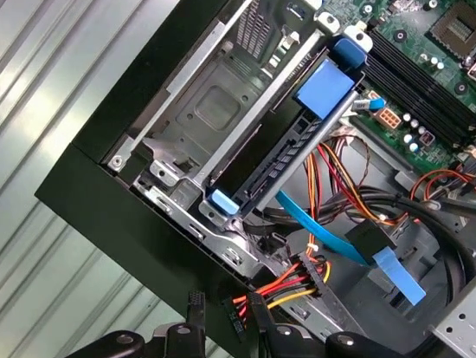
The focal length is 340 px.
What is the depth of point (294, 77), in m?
0.19
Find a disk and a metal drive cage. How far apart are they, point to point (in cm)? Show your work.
Disk: at (292, 144), depth ≈ 19.3 cm
Metal drive cage: at (213, 109), depth ≈ 34.0 cm
Difference across the image ≈ 6.2 cm
Depth difference = 34.0 − 19.3 = 14.7 cm
Distance = √(difference across the image² + depth difference²) = √(6.2² + 14.7²) = 16.0 cm
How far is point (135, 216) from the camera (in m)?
0.18
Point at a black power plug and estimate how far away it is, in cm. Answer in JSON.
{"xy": [233, 316], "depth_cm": 17.0}
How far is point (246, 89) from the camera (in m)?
0.34
